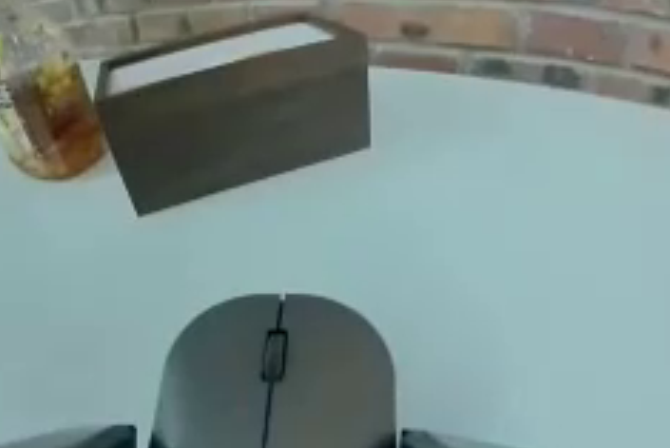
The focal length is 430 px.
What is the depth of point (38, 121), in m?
0.351
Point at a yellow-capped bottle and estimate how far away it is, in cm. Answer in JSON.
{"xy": [27, 75], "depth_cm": 32.8}
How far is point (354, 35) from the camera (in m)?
0.298
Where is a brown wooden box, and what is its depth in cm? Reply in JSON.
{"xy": [198, 135], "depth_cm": 30.3}
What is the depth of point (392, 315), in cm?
22.3
